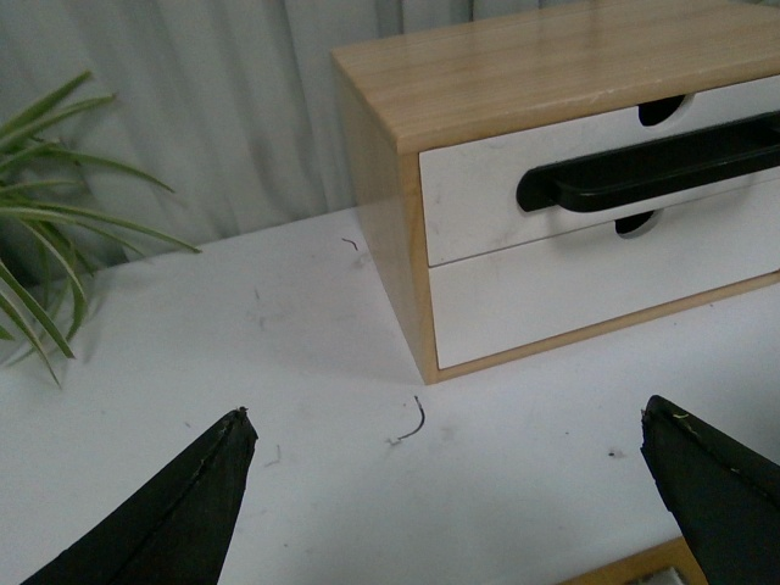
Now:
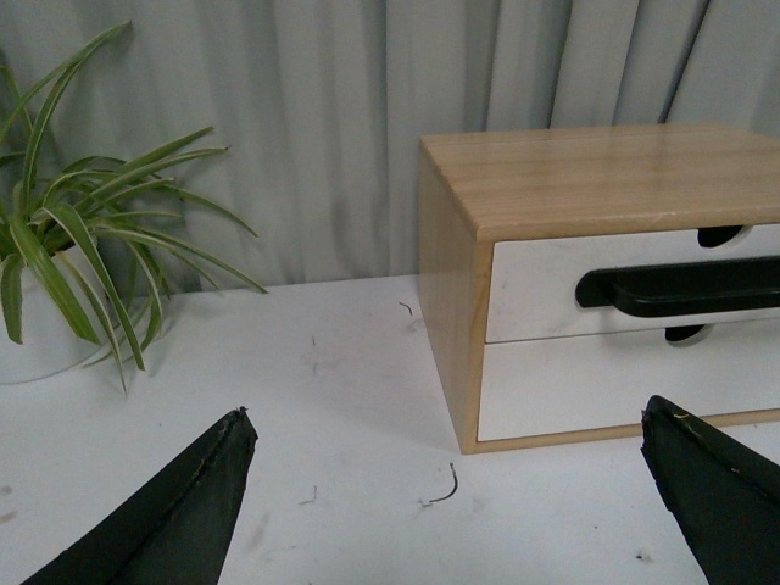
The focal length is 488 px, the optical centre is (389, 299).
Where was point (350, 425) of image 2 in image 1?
[306, 376]
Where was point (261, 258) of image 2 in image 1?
[185, 215]
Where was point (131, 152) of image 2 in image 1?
[1, 116]
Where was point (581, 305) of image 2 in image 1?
[524, 209]
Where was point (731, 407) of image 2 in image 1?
[687, 291]
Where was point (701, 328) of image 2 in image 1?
[651, 214]
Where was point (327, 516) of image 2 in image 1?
[294, 474]
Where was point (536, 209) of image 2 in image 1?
[461, 108]
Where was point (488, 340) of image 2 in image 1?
[431, 263]
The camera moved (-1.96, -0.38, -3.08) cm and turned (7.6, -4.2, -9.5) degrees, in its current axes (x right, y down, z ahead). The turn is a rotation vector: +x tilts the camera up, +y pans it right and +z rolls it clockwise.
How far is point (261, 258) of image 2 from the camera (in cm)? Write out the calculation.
Match in image 1: (185, 215)
Lens distortion: small
Without the rotation = (185, 215) rotated by (-7.6, 4.2, 9.5) degrees = (239, 254)
Disparity in x = 239 − 261 = -22 px
Pixels from centre = 239 − 389 = -150 px
Depth = (focal length × move right − pixels from centre × move ahead) ÷ disparity = (488 × (-1.96) − (-150) × (-3.08)) ÷ (-22) = (-956.48 − 462) ÷ (-22) = -1418.48 ÷ (-22) = 64.5 cm
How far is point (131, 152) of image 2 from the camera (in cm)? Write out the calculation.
Match in image 1: (1, 116)
Lens distortion: small
Without the rotation = (1, 116) rotated by (-7.6, 4.2, 9.5) degrees = (98, 141)
Disparity in x = 98 − 131 = -33 px
Pixels from centre = 98 − 389 = -291 px
Depth = (focal length × move right − pixels from centre × move ahead) ÷ disparity = (488 × (-1.96) − (-291) × (-3.08)) ÷ (-33) = (-956.48 − 896.28) ÷ (-33) = -1852.76 ÷ (-33) = 56.1 cm
